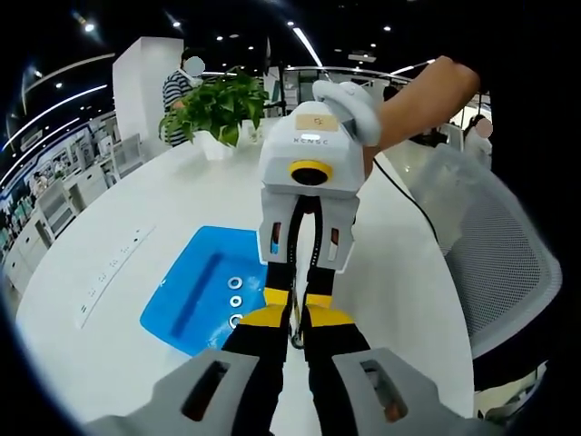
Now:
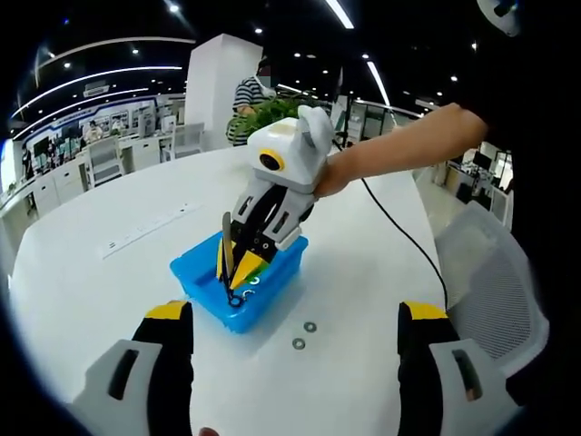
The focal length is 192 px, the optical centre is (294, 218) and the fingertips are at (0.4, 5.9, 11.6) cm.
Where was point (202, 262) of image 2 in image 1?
[170, 304]
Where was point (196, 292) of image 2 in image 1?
[177, 344]
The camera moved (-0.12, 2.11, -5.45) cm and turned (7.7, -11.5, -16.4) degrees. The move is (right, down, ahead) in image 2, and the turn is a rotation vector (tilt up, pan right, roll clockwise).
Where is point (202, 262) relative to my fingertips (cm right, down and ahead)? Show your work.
Match in image 1: (170, 304)
Lens distortion: too large to triangulate
Depth ≈ 25.0 cm
Right of the camera ≈ -13.2 cm
Down from the camera ≈ 6.3 cm
Offset = (right, down, depth) - fingertips = (-13.2, 6.3, 25.0) - (0.4, 5.9, 11.6) = (-13.6, 0.4, 13.4) cm
Is that point where the fingertips would close? no
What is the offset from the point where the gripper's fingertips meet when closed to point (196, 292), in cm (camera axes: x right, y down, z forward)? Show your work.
Match in image 1: (177, 344)
Lens distortion: too large to triangulate
Depth ≈ 17.6 cm
Right of the camera ≈ -10.5 cm
Down from the camera ≈ 8.0 cm
Offset = (right, down, depth) - fingertips = (-10.5, 8.0, 17.6) - (0.4, 5.9, 11.6) = (-10.9, 2.1, 6.0) cm
Is that point where the fingertips would close? no
